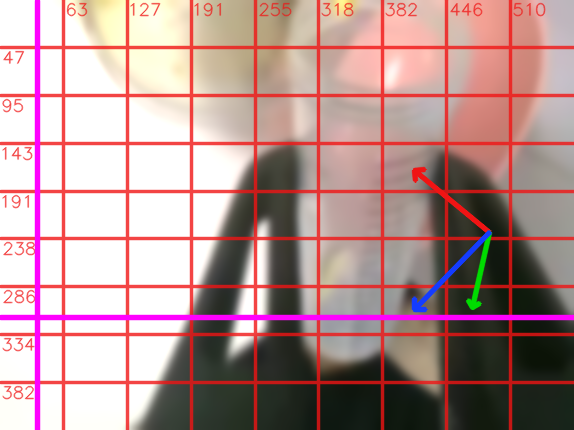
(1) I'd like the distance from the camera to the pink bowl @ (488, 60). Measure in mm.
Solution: approx. 318 mm
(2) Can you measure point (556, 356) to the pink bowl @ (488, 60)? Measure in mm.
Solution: approx. 266 mm
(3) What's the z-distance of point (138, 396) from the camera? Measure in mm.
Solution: approx. 394 mm
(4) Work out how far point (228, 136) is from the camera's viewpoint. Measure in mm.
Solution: approx. 317 mm
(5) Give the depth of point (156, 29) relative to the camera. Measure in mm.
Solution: approx. 265 mm
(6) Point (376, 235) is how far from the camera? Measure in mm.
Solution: approx. 131 mm
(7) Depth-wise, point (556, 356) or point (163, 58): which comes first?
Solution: point (556, 356)
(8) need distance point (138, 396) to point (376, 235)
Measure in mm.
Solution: approx. 305 mm
